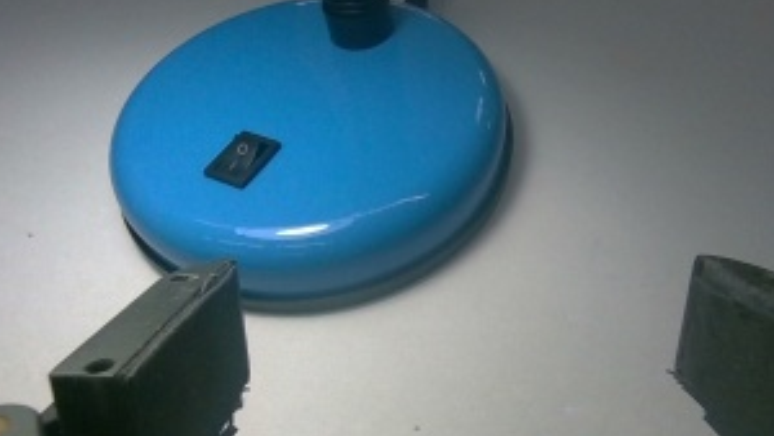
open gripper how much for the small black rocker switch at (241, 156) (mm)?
Around 20 millimeters across.

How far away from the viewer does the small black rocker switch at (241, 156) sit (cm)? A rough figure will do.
18 centimeters, roughly.

